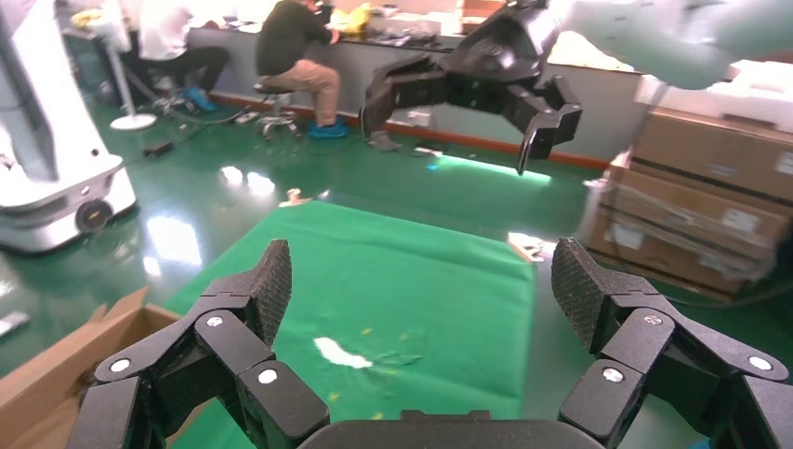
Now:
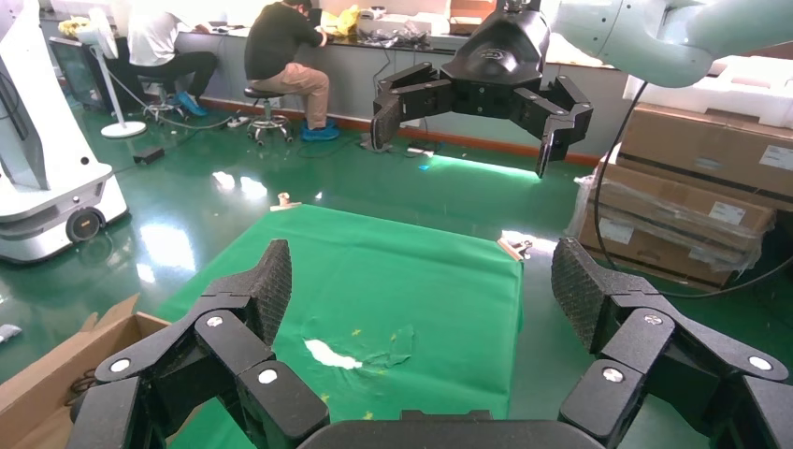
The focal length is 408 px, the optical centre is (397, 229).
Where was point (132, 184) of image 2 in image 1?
[141, 177]
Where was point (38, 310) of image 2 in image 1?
[46, 299]
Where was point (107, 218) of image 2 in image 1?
[115, 210]
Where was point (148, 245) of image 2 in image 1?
[154, 238]
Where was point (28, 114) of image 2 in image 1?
[41, 105]
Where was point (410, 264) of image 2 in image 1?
[421, 263]
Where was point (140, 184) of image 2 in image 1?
[149, 177]
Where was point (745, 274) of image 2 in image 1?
[759, 284]
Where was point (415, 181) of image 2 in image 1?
[423, 180]
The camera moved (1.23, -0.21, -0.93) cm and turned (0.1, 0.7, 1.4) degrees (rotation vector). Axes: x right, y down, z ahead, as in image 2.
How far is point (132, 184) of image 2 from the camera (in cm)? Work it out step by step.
In image 1: (141, 177)
Lens distortion: small
Corrected for the turn = (141, 177) rotated by (-0.1, -0.7, -1.4) degrees = (133, 184)
Parallax in x = 133 − 132 = 1 px, too small to triangulate
Estimated depth ≈ 259.1 cm
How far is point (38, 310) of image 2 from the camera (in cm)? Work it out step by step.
In image 1: (46, 299)
Lens distortion: small
Corrected for the turn = (46, 299) rotated by (-0.1, -0.7, -1.4) degrees = (39, 309)
Parallax in x = 39 − 38 = 1 px, too small to triangulate
Estimated depth ≈ 166.8 cm
